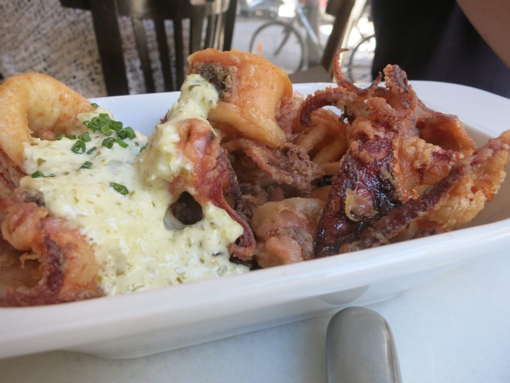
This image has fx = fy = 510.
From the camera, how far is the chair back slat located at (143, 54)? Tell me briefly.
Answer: I'd estimate 40.2 inches.
